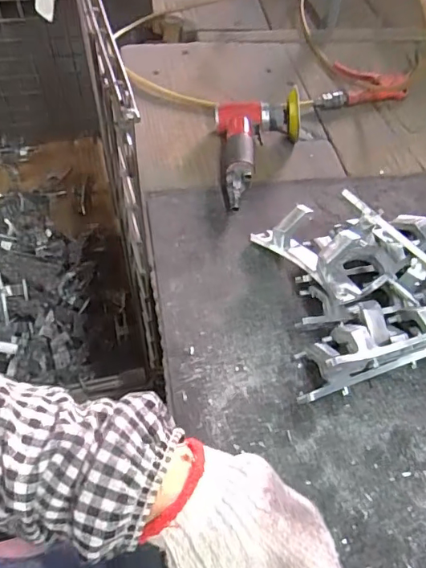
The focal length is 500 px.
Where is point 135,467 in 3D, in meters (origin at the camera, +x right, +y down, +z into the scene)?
(-0.040, 0.094, 0.268)

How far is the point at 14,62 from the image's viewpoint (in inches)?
49.64

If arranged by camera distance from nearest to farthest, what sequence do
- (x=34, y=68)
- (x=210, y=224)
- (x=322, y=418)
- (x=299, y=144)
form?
(x=322, y=418)
(x=210, y=224)
(x=299, y=144)
(x=34, y=68)

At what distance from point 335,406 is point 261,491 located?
0.609ft

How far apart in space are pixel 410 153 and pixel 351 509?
493 mm

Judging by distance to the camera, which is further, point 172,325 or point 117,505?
point 172,325

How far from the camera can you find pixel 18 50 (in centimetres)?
123.6

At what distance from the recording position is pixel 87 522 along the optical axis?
0.258 meters

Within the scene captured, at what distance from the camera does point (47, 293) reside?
0.984 meters

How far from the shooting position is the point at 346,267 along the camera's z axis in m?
0.527

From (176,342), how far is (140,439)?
222 millimetres

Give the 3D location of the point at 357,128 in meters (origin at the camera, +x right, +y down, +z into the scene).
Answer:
(0.212, -0.227, 0.720)

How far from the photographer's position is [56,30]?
3.915ft

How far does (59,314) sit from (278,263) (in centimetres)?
58.6

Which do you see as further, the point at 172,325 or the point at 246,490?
the point at 172,325

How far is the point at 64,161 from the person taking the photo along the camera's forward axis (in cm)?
143.1

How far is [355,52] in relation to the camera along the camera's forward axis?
0.848m

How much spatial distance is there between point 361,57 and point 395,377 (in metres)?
0.614

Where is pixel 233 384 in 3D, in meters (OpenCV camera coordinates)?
(0.020, 0.093, 0.472)

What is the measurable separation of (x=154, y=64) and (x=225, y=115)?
205mm

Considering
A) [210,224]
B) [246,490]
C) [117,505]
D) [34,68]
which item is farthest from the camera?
[34,68]

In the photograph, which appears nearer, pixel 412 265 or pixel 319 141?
pixel 412 265

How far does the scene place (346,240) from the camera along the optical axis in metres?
0.469
